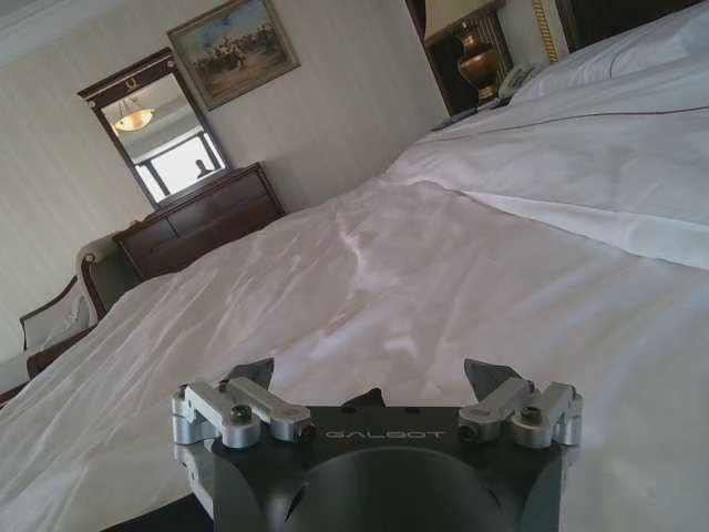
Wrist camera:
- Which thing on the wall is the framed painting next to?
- The framed painting is next to the mirror.
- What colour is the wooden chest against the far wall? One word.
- Brown
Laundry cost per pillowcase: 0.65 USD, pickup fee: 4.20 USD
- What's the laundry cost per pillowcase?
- 0.65 USD
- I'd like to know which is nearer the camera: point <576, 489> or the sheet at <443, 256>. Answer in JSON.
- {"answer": "point <576, 489>"}
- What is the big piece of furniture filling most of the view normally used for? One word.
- Sleeping
